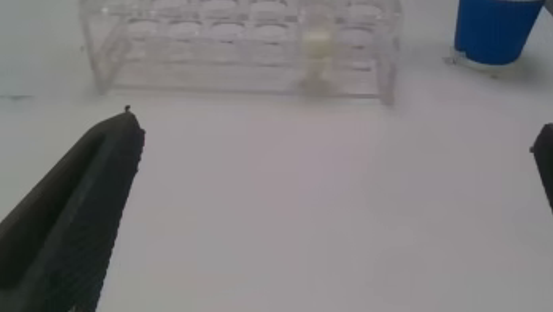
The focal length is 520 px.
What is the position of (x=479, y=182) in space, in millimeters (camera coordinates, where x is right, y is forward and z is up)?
(137, 341, -18)

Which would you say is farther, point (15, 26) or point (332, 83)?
point (15, 26)

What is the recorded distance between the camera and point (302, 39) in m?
0.386

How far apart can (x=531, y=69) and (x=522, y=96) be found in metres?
0.052

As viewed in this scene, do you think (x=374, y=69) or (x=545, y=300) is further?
(x=374, y=69)

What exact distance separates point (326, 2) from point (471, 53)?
154 mm

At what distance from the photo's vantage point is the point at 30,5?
1.795 ft

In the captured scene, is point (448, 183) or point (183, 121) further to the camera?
point (183, 121)

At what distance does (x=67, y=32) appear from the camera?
50.1cm

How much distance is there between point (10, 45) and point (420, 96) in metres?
0.371

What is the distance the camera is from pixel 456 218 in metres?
0.315

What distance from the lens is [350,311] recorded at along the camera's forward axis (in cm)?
26.6

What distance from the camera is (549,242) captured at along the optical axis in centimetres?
30.1

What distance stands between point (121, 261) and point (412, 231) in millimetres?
170

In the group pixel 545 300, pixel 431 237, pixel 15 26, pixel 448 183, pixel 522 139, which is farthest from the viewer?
pixel 15 26

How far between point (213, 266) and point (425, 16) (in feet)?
1.234

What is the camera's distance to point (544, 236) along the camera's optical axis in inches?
11.98

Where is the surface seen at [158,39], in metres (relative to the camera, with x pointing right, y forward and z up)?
(-0.089, 0.393, 0.088)

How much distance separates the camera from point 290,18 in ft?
1.278

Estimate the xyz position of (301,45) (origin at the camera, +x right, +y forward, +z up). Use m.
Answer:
(0.019, 0.388, 0.083)

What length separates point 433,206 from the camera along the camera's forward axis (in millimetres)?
324

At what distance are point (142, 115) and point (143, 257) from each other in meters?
0.138

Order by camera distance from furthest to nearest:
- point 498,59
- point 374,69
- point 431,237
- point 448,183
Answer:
1. point 498,59
2. point 374,69
3. point 448,183
4. point 431,237
